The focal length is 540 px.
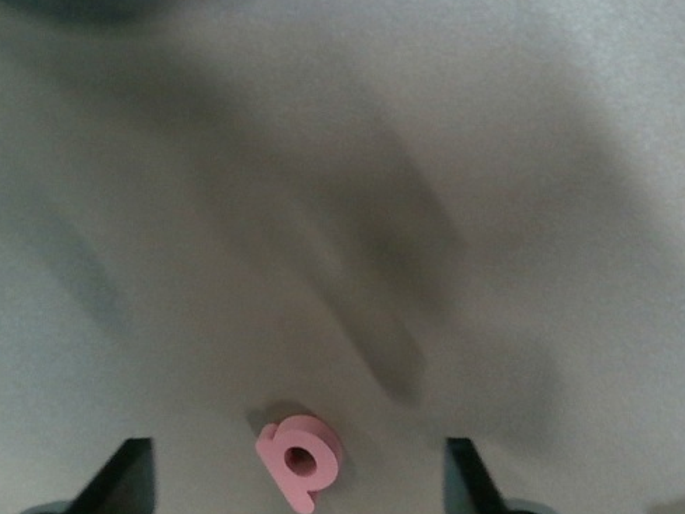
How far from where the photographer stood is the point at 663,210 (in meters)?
0.132

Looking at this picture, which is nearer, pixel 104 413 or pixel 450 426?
pixel 450 426

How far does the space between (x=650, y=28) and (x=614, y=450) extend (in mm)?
114

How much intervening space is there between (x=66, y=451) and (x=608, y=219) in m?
0.203

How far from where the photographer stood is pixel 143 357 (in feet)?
0.595

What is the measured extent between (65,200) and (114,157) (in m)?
0.024

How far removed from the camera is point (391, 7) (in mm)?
128

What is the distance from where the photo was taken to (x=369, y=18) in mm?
129

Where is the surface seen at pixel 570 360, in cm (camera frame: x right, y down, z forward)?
(6.3, 2.9, 15.1)

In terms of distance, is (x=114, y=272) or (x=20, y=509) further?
(x=20, y=509)

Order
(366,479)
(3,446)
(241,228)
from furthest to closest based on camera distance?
(3,446), (366,479), (241,228)

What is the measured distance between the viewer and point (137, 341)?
0.179m

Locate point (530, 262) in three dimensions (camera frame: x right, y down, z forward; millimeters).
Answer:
(49, 1, 144)

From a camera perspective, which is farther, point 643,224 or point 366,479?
point 366,479

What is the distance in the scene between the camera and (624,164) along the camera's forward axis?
5.14 inches

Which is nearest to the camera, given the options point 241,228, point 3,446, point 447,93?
point 447,93

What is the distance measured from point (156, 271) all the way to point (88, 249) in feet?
0.077

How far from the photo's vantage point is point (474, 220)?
5.61 inches

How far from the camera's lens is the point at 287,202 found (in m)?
0.151

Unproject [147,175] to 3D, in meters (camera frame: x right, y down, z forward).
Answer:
(-0.057, -0.024, 0.157)

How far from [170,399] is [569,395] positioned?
0.128m

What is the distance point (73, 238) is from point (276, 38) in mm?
91

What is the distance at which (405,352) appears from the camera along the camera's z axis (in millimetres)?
161
